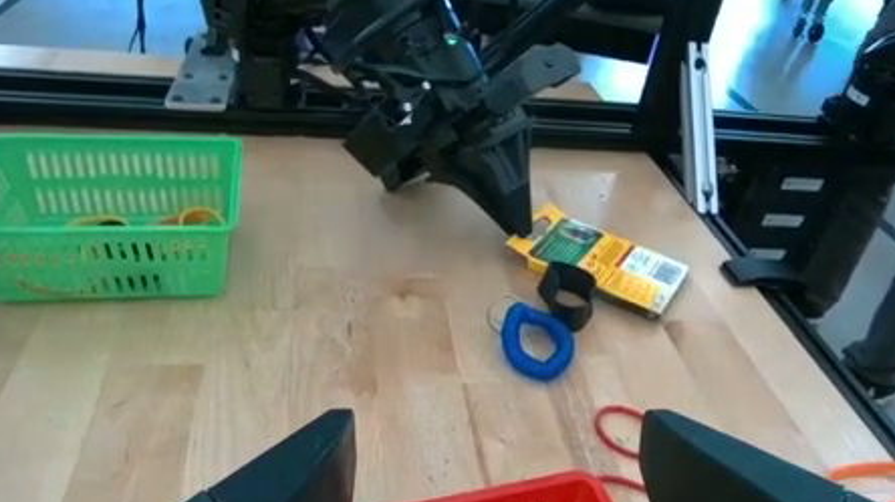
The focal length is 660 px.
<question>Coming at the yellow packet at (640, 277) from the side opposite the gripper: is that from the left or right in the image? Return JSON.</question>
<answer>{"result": "right"}</answer>
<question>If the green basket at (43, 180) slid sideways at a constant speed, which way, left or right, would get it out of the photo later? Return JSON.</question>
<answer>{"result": "right"}</answer>
